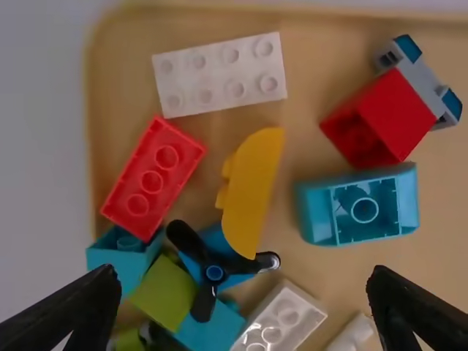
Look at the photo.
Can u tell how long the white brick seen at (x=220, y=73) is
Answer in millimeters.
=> 66mm
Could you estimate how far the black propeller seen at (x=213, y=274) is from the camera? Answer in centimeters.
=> 15.2cm
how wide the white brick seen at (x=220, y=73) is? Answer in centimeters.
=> 3.3cm
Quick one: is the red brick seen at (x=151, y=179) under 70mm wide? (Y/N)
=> Y
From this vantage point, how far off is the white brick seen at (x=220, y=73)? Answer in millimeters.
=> 146mm
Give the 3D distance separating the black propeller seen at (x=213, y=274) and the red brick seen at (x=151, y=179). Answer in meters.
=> 0.062m
